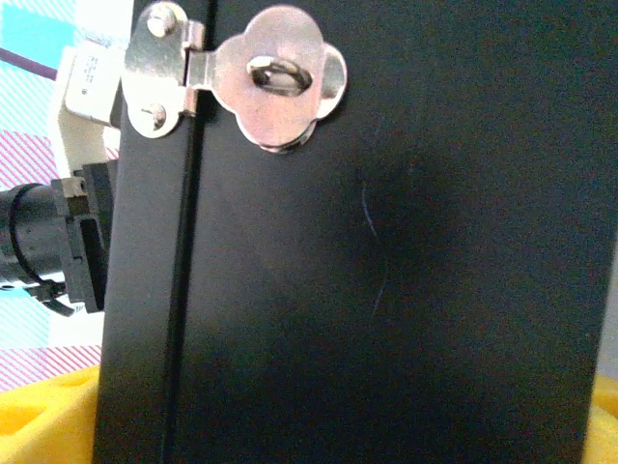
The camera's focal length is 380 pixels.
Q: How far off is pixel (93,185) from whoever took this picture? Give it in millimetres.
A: That's 150 mm.
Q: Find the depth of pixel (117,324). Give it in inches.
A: Around 2.9 in.
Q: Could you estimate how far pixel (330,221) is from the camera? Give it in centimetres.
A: Pixel (330,221) sits about 6.5 cm away.
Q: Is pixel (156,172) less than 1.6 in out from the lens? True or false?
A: False
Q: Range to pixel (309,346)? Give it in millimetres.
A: Around 67 mm.
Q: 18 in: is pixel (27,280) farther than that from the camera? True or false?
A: False
